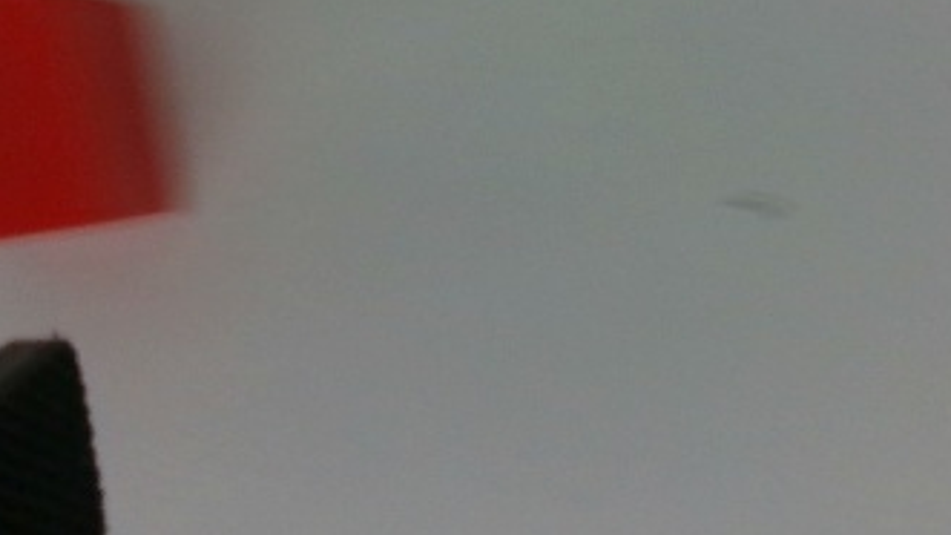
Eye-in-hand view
Relative to the camera, the red cube sits at a depth of 25.8 centimetres.
In this image, the red cube sits on the gripper's left.
